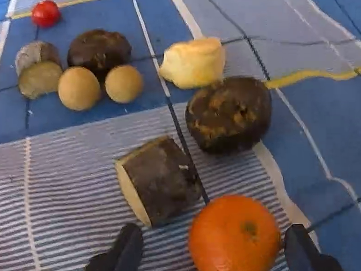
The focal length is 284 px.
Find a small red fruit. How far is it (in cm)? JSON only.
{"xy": [45, 13], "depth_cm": 19.1}
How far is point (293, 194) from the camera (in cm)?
15.2
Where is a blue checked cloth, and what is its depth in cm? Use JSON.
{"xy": [354, 132], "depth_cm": 18.3}
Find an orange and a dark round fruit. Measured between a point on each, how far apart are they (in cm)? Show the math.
Orange: pixel (234, 240), depth ≈ 10.2 cm
Dark round fruit: pixel (228, 115), depth ≈ 14.3 cm
Gap across the image ≈ 5.2 cm
Depth gap = 14.3 - 10.2 = 4.1 cm
Distance = sqrt(gap across the image^2 + depth gap^2) = sqrt(5.2^2 + 4.1^2) = 6.6 cm
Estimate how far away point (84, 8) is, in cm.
22.0
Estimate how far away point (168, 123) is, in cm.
16.7
